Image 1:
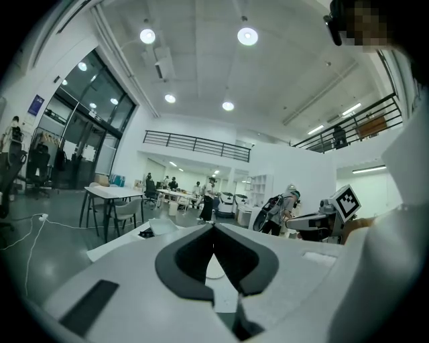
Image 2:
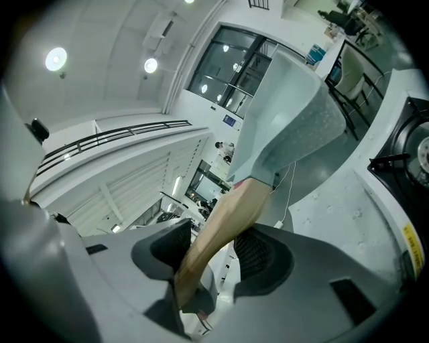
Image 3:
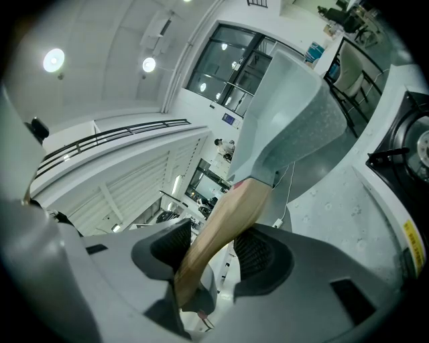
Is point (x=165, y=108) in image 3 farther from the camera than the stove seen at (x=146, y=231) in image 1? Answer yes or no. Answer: Yes
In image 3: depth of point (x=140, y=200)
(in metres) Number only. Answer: 2.94
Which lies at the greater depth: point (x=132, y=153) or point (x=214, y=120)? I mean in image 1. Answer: point (x=214, y=120)
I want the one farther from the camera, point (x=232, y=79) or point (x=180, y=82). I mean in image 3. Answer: point (x=180, y=82)
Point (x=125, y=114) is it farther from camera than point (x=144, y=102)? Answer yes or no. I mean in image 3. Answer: No
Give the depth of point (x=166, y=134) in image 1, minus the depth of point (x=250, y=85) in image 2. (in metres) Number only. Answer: 2.25
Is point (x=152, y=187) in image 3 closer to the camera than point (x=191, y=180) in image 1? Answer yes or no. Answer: Yes
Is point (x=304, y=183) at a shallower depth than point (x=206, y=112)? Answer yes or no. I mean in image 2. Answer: Yes
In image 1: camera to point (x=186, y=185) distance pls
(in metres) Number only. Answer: 6.20
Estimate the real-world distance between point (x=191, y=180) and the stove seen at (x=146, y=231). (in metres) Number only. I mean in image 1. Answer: 5.86
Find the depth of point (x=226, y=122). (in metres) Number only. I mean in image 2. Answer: 3.78
